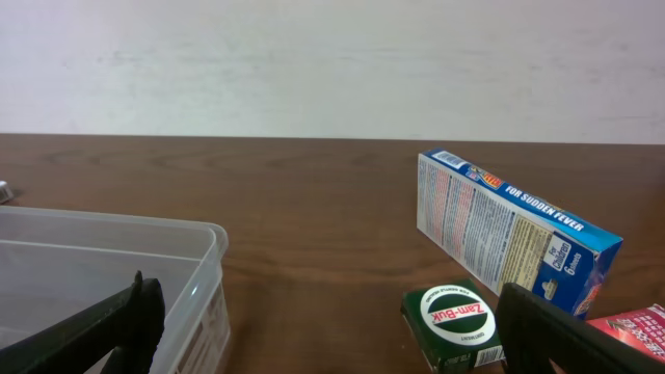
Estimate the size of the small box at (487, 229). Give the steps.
Physical size ≈ 17.1 cm
Edge pixels: (418, 195), (599, 285)
Size in the image = √((599 − 418)² + (285 − 195)²) = 202 px
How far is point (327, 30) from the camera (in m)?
0.508
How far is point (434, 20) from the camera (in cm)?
49.2
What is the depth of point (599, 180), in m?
0.479
